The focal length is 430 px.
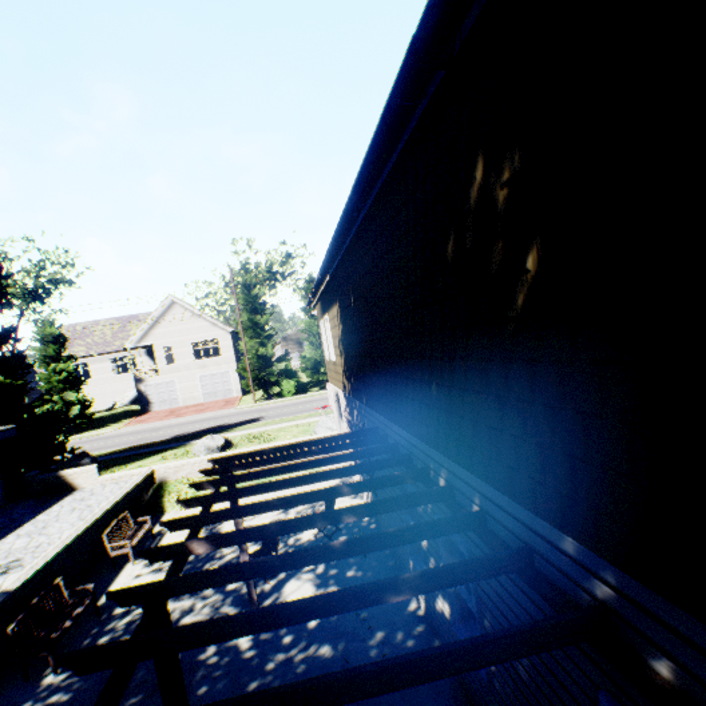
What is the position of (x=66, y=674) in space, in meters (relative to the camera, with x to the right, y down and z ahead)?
(-5.14, 5.77, 7.13)

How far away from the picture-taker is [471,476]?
168 inches

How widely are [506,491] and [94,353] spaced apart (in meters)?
52.0

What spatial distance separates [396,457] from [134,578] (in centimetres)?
852

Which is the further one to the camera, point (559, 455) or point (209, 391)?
point (209, 391)

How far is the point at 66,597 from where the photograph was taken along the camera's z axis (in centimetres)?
870

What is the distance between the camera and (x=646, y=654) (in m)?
2.24

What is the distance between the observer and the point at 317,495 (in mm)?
5393

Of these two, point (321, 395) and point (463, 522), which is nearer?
point (463, 522)

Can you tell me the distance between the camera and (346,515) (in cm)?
465

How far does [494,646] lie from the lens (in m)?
2.36

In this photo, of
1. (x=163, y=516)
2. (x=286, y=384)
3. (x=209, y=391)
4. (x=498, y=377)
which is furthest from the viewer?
(x=209, y=391)

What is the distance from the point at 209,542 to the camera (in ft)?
14.5

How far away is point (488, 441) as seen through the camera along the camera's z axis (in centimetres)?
375

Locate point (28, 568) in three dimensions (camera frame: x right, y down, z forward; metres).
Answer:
(-7.02, 4.69, 8.73)

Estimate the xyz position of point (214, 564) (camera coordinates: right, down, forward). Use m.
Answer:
(-3.54, 5.44, 10.48)

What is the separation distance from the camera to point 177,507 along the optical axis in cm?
1535

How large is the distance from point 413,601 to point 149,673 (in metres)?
4.81

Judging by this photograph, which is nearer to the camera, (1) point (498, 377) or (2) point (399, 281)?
(1) point (498, 377)

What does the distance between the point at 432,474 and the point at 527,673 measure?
2.31 m

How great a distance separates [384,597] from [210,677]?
5.57 metres

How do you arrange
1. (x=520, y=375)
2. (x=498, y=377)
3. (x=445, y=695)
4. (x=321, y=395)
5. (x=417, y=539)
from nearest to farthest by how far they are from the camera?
(x=520, y=375) → (x=498, y=377) → (x=417, y=539) → (x=445, y=695) → (x=321, y=395)

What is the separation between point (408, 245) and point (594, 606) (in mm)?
3828
